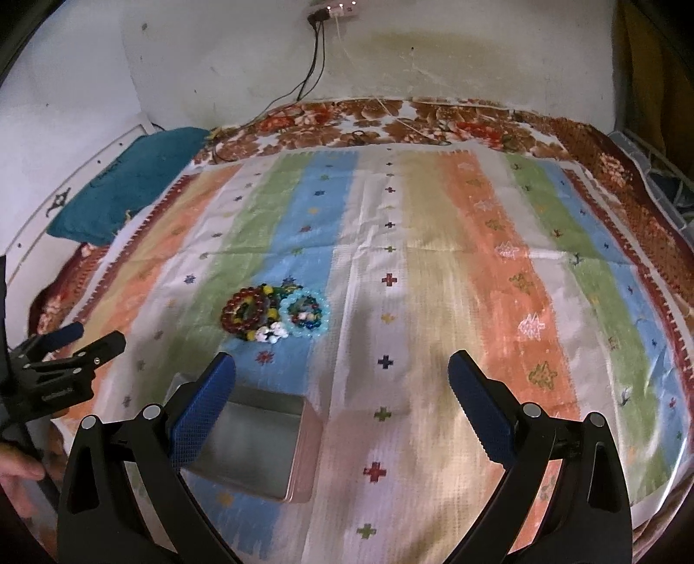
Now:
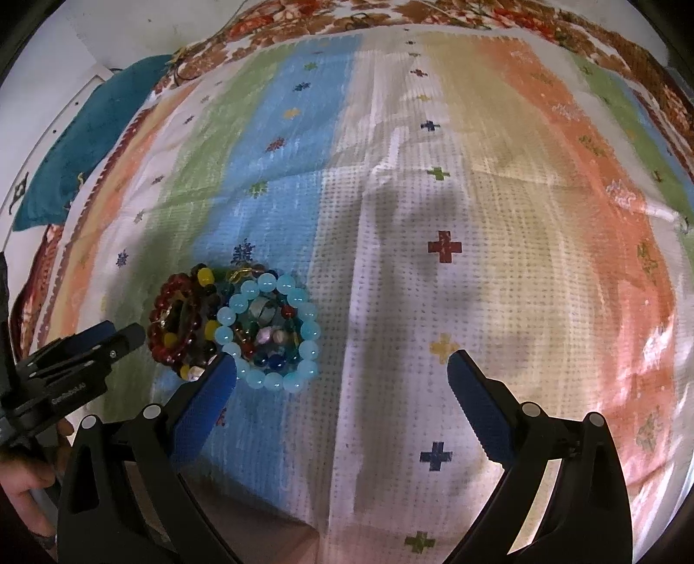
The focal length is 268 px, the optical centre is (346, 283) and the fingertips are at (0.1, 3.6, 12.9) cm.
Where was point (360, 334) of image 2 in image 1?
[349, 313]
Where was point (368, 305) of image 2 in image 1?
[353, 302]
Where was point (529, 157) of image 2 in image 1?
[442, 238]
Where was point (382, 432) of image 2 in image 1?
[359, 353]
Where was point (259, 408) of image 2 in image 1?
[295, 350]
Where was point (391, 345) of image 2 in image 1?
[363, 318]
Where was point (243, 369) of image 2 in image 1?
[292, 327]
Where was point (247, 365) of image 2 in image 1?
[294, 325]
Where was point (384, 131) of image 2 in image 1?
[365, 227]
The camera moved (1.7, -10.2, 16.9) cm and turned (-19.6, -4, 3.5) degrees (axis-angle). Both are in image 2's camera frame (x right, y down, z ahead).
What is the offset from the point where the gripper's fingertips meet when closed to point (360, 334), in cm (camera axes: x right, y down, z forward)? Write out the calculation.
In image 1: (349, 313)
Lens distortion: small
With the camera's turn undone = (349, 313) rotated by (19.6, 4, -3.5) degrees = (367, 219)
Parallax in y = 219 - 334 = -115 px
Pixels from centre = 219 - 283 = -64 px
Depth = (focal length * move down - pixels from centre * move ahead) / parallax = (268 * (-10.2) - (-64) * 16.9) / (-115) = (-2733.6 - (-1081.6)) / (-115) = -1652 / (-115) = 14.4 cm
Right of the camera = (x - centre x) * depth / focal length = (360 - 346) * 14.4 / 268 = 0.8 cm
Down from the camera = (y - centre y) * depth / focal length = (334 - 283) * 14.4 / 268 = 2.7 cm
From the fingertips = (right, down, depth) - fingertips = (0.8, 2.7, 14.4) - (0.1, 3.6, 12.9) = (0.7, -0.9, 1.5) cm
Would the fingertips close on that exact spot? no
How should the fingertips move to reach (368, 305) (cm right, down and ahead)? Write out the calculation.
In image 1: (353, 302)
Lens distortion: small
With the camera's turn undone = (353, 302) rotated by (19.6, 4, -3.5) degrees = (371, 207)
Parallax in y = 207 - 305 = -98 px
Pixels from centre = 207 - 283 = -76 px
Depth = (focal length * move down - pixels from centre * move ahead) / parallax = (268 * (-10.2) - (-76) * 16.9) / (-98) = (-2733.6 - (-1284.4)) / (-98) = -1449.2 / (-98) = 14.8 cm
Right of the camera = (x - centre x) * depth / focal length = (368 - 346) * 14.8 / 268 = 1.2 cm
Down from the camera = (y - centre y) * depth / focal length = (305 - 283) * 14.8 / 268 = 1.2 cm
From the fingertips = (right, down, depth) - fingertips = (1.2, 1.2, 14.8) - (0.1, 3.6, 12.9) = (1.1, -2.4, 1.9) cm
Would the fingertips close on that exact spot? no
